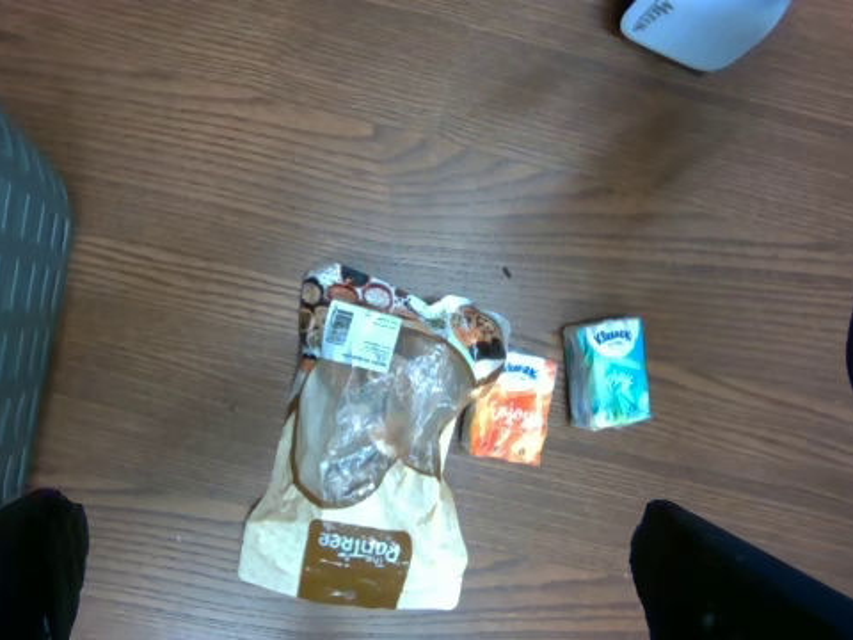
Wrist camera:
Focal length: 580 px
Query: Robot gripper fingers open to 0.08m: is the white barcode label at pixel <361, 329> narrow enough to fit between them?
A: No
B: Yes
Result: B
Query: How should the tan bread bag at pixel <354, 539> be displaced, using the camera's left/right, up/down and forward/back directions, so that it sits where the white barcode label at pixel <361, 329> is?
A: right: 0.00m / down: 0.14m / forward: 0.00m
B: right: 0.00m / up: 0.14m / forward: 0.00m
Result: B
